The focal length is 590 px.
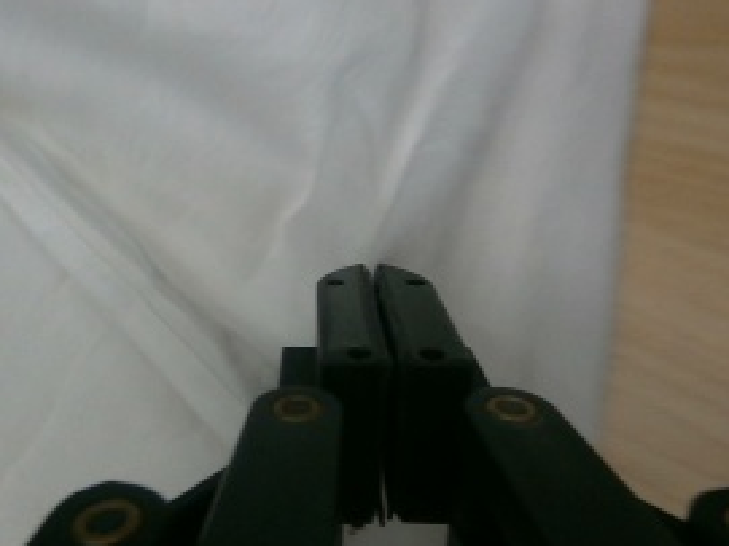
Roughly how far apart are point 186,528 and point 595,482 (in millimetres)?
44

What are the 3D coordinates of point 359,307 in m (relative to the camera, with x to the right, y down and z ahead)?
(-0.001, 0.006, 0.095)

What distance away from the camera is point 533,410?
2.96 inches

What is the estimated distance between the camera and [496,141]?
166 millimetres

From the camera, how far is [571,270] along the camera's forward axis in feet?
0.49

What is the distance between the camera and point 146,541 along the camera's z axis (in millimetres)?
53

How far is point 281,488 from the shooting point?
0.06m

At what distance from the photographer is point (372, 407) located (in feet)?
0.27

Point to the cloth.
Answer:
[79, 238]

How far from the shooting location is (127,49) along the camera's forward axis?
185 mm

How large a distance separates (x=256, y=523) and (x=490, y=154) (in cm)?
13.3

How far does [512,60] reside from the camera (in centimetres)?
17.0

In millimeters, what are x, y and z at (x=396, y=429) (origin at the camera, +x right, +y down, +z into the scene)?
(4, 22, 81)
